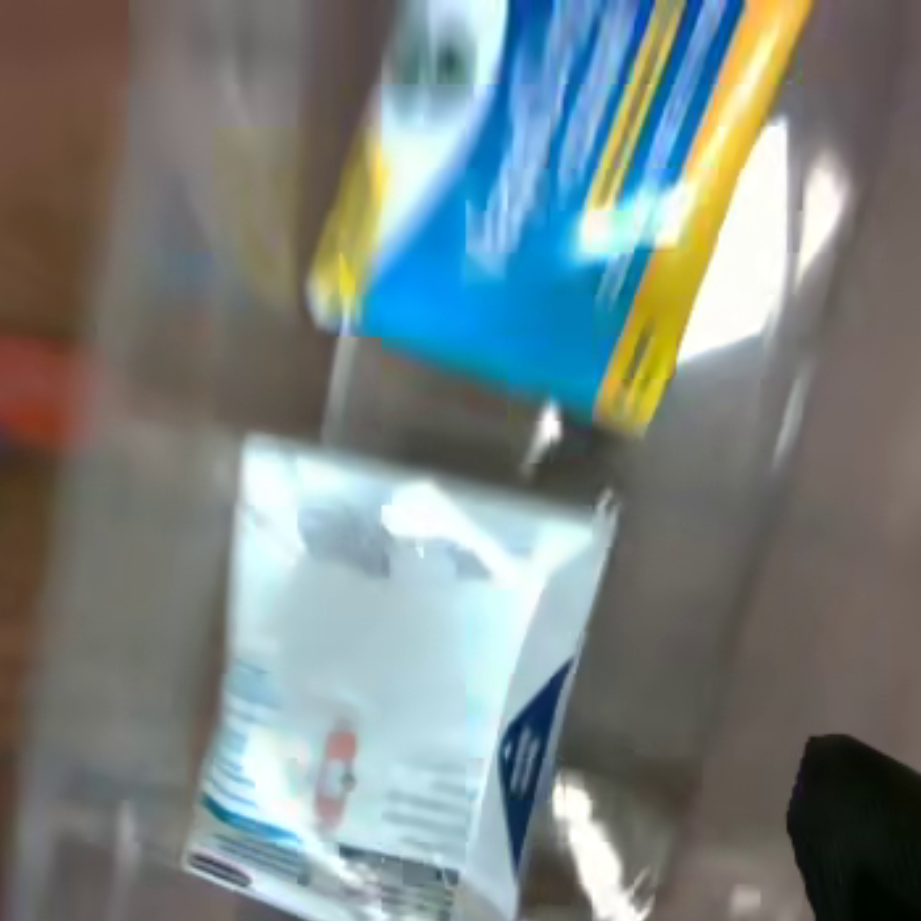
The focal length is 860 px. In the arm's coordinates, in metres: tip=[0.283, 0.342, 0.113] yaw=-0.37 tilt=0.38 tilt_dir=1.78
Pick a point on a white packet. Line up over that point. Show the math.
White packet: pixel (414, 580)
Where the gripper would land: (459, 600)
Error right in the image ≈ -0.010 m
Error up in the image ≈ 0.004 m
Image right, in the arm's axes = (cos(yaw), sin(yaw)) = (cos(-0.37), sin(-0.37)) = (0.932, -0.362)
Image up, in the arm's axes = (-sin(yaw), cos(yaw)) = (0.362, 0.932)
Move = error right × image right + error up × image up = -0.010 × (0.932, -0.362) + 0.004 × (0.362, 0.932) = (-0.008, 0.007) m
Goal = tip + move = (0.283, 0.342) + (-0.008, 0.007) = (0.275, 0.349) m
Length of the move = √((-0.008)² + 0.007²) = 0.011 m
Lined up before the move (within 0.02 m)? 0.011 < 0.02, so yes
